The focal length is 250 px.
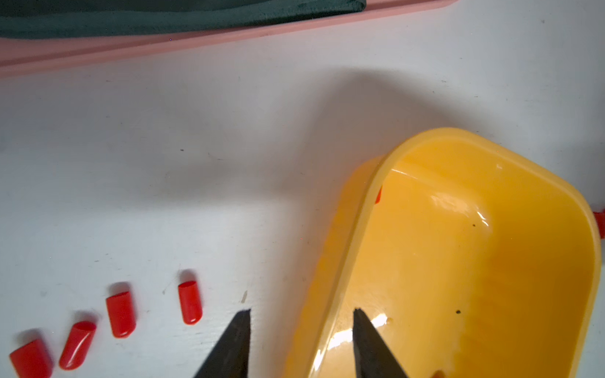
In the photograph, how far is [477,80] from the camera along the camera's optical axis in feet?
0.663

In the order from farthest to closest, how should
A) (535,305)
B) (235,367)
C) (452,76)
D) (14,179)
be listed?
(452,76) > (535,305) > (14,179) > (235,367)

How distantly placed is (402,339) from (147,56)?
0.258 m

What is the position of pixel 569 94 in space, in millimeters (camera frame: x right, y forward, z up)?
(245, 224, 82)

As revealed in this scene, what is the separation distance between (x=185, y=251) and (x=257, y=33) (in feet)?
0.461

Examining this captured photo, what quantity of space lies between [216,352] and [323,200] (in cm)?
11.9

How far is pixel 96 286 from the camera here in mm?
152

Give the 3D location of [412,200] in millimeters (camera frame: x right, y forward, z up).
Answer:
(85, 191, -8)

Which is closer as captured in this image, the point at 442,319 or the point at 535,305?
the point at 535,305

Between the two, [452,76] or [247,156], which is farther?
[452,76]

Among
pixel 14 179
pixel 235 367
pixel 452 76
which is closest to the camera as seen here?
pixel 235 367

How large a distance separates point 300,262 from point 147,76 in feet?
0.495

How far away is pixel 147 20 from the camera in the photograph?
0.141 metres

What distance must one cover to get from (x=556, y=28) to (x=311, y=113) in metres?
0.242

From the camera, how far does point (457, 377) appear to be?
0.200 metres

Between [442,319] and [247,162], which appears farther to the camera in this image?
[442,319]

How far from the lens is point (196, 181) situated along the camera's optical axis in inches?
6.33

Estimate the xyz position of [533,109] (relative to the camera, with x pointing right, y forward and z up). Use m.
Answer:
(0.204, 0.216, 0.066)

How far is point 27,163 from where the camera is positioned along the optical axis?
5.55 inches

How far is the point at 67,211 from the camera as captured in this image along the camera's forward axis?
0.147m

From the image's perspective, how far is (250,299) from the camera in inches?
6.76

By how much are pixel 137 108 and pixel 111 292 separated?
108 millimetres

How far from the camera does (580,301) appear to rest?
14.5cm
